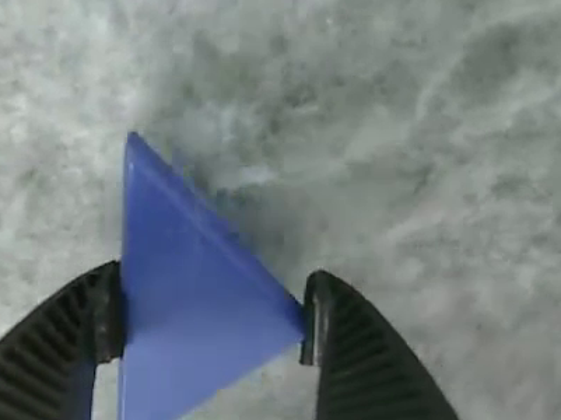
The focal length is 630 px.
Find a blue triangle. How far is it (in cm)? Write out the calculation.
Pixel: (188, 258)
Edges: (123, 292), (290, 296)
Apparent size = √((290 - 123)² + (296 - 292)²) = 167 px
True size ≈ 3.1 cm
Distance from the camera = focal length × true size / apparent size = 630 × 3.1 / 167 = 11.7 cm
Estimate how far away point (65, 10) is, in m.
0.108
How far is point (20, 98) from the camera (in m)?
0.116
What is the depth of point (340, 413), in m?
0.089
